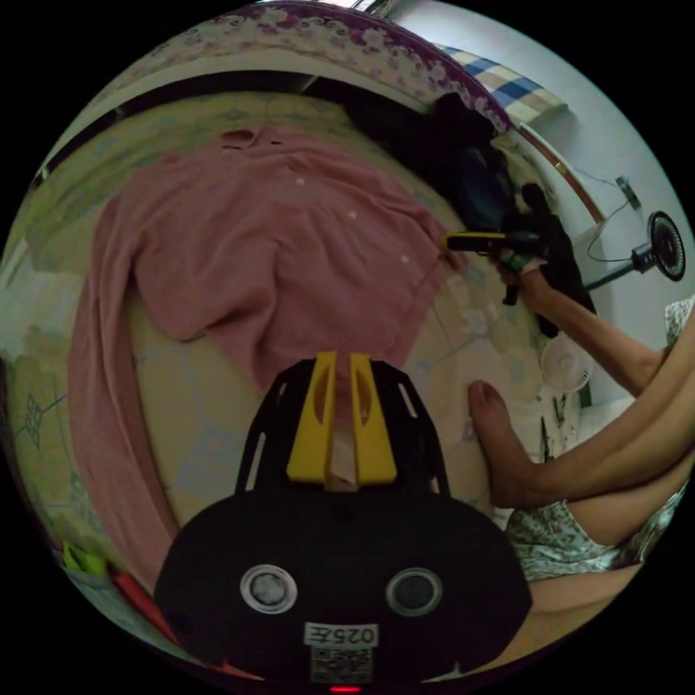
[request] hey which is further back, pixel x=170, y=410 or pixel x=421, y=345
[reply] pixel x=421, y=345
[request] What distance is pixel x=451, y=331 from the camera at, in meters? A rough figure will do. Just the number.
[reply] 0.30
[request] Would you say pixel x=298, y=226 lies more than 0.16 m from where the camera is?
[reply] Yes.
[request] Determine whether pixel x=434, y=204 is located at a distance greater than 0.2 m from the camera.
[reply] Yes.
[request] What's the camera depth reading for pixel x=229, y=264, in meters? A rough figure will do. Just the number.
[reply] 0.17
